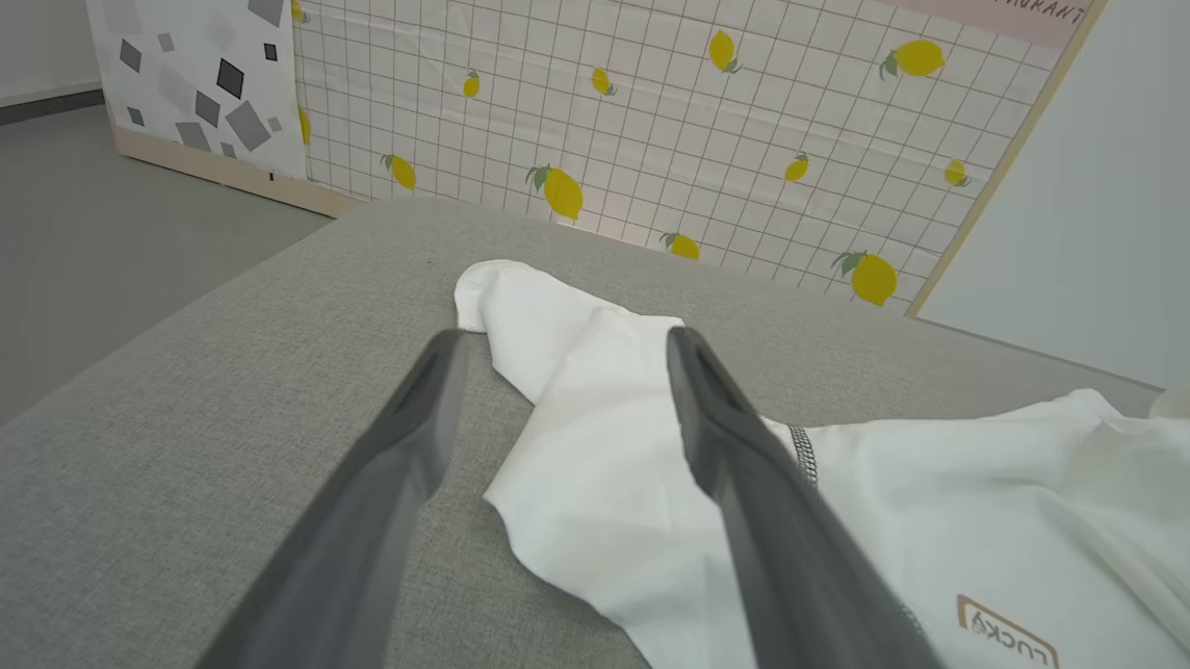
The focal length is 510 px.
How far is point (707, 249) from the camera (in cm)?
96.1
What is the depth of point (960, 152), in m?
0.781
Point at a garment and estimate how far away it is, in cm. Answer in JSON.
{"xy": [973, 492], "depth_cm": 24.6}
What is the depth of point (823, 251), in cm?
91.2
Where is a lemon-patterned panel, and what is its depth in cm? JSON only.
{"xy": [662, 86], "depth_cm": 84.7}
